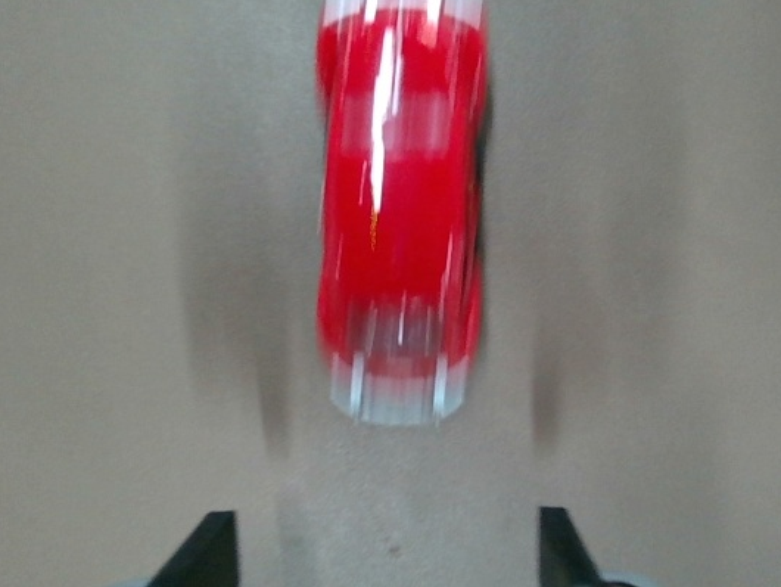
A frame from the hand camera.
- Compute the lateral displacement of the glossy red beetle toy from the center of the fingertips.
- right 0.5 cm
